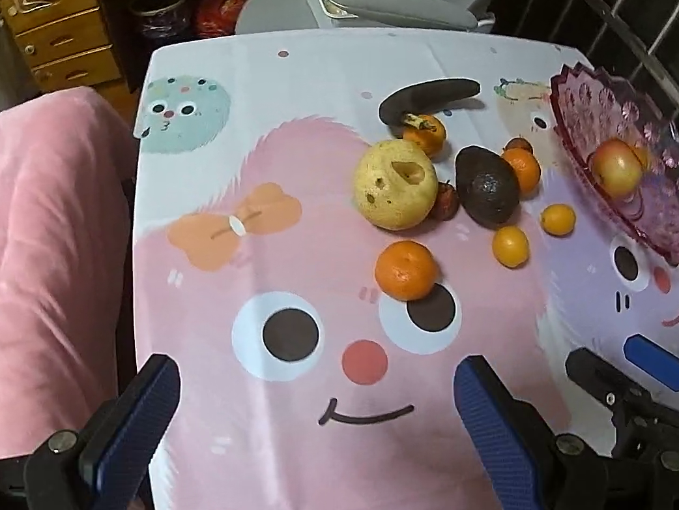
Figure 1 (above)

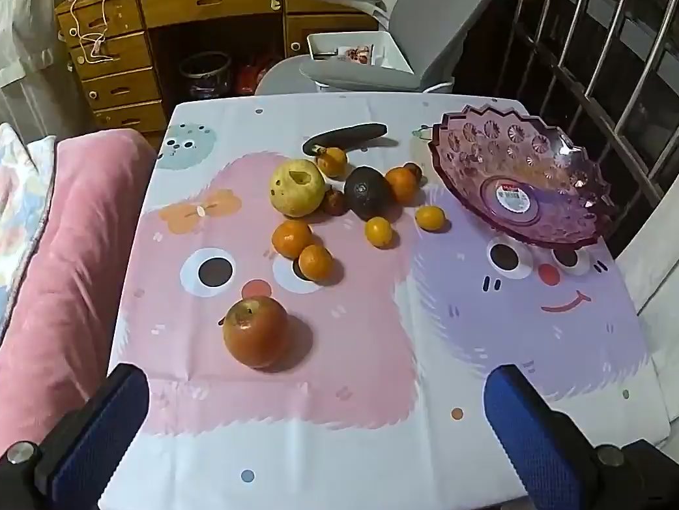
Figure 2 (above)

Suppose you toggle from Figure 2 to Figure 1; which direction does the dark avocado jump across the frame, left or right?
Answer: Right.
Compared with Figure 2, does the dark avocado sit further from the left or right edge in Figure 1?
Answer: Left.
